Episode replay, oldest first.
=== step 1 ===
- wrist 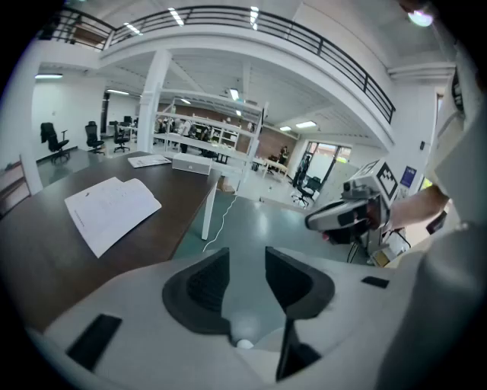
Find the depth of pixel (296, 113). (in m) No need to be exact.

Around 3.4 m.

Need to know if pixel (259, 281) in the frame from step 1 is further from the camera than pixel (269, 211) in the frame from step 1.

No.

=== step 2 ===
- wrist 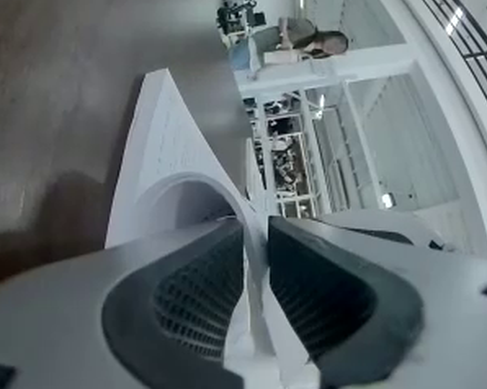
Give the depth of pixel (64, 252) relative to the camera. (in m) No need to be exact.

Around 0.1 m.

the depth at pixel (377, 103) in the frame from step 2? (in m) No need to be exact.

Around 3.6 m.

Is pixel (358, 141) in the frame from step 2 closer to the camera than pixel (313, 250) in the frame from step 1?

No.

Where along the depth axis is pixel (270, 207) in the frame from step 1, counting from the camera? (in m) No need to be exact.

Around 2.3 m.

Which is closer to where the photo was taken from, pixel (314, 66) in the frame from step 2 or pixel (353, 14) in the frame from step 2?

Pixel (314, 66) in the frame from step 2.

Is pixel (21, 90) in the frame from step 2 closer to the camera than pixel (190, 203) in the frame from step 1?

Yes.

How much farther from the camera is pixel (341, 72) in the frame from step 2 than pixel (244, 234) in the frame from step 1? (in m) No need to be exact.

0.6 m.

